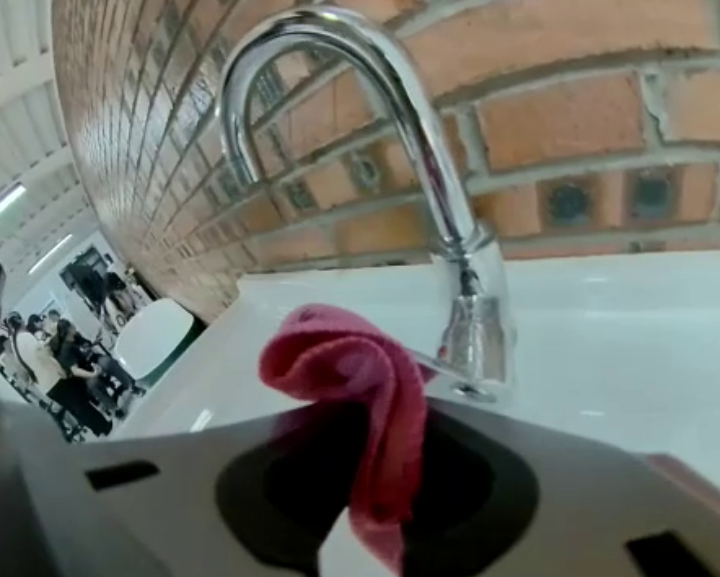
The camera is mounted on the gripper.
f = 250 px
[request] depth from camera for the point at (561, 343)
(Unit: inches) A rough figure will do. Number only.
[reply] 6
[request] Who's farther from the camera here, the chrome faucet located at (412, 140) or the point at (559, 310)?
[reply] point at (559, 310)
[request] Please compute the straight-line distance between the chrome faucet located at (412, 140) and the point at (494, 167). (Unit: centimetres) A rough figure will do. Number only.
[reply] 9
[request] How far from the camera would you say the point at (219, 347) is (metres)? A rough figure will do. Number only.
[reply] 0.42
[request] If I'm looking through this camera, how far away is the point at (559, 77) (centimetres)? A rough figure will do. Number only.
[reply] 9
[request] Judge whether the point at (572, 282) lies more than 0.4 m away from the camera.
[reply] nope
